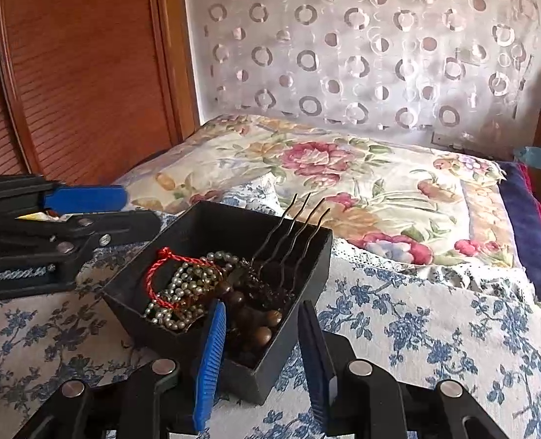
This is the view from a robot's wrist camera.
Measure how far point (495, 360) and point (329, 60) are from each other. In centimetres, please. Round it. Write numbers in words.

One hundred ninety-three centimetres

Checking: how far is the dark metal hair comb at (287, 228) from the blue-flowered cloth at (436, 346), in centimetres? Round it. Write numbers in words.

Fifteen centimetres

How far away from the viewer does the dark metal hair comb at (287, 228) sit, in centimetres? Round it. Write numbers in words.

Twenty-four centimetres

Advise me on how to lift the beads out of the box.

Lift them slowly and gently, so that the strands don't snag on the other items or snap.

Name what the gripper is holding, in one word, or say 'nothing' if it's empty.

Nothing

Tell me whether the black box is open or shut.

The black box is open at the top.

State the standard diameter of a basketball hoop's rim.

A standard basketball rim is 18 inches, or about 46 cm, in diameter.

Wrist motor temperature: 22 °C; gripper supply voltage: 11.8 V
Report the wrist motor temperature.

The wrist motor temperature is 22 °C.

